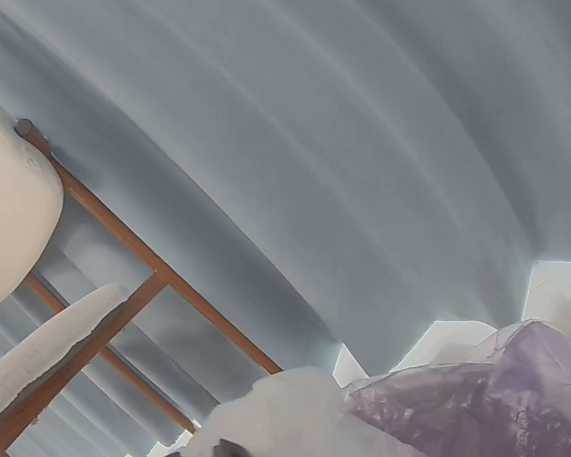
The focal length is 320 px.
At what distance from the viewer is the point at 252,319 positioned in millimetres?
512

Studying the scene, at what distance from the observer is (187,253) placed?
1.591ft

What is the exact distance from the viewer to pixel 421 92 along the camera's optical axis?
0.368 metres

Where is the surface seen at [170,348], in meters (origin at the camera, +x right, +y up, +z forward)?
(-0.237, -0.249, 0.602)

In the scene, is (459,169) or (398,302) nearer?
(459,169)

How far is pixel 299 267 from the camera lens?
0.440 m

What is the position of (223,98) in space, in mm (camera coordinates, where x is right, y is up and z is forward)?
(-77, 178, 422)

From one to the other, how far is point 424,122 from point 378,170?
7.5 centimetres

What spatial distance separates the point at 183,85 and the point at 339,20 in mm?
210

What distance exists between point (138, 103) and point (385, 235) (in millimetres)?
382

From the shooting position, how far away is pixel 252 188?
424mm

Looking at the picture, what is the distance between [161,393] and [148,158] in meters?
0.516

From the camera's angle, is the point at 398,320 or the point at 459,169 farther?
the point at 398,320

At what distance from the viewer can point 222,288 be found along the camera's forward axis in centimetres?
49.9

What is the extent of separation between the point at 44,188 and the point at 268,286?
411mm

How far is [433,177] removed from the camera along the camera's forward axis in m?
0.331

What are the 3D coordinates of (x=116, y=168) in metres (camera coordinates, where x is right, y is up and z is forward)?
(-0.263, 0.106, 0.465)

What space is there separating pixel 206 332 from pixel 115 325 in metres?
0.215

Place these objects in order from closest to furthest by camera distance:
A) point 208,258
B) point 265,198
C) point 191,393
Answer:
point 265,198, point 208,258, point 191,393

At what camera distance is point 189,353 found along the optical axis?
23.72 inches

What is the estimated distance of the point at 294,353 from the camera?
1.769 feet

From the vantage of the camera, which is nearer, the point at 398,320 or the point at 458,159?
the point at 458,159

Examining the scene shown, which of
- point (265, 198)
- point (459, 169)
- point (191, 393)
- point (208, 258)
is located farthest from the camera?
point (191, 393)
